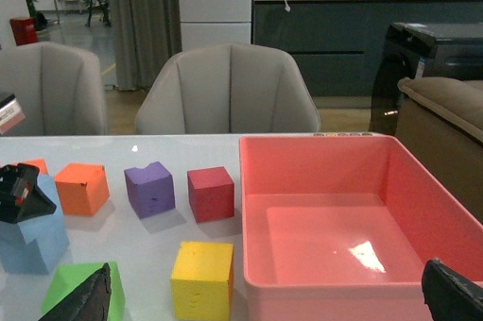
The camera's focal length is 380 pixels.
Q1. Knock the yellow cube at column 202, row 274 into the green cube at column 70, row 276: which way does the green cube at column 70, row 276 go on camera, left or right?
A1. left

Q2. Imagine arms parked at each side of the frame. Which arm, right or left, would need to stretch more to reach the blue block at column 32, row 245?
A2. right

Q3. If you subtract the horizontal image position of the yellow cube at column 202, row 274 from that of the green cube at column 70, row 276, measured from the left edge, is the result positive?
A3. no

